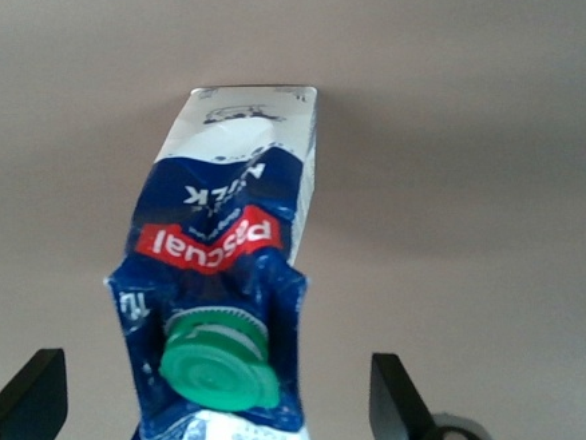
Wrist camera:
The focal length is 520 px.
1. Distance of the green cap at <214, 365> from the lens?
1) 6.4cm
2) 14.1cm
2)
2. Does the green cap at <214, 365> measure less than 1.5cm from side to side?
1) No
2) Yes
1)
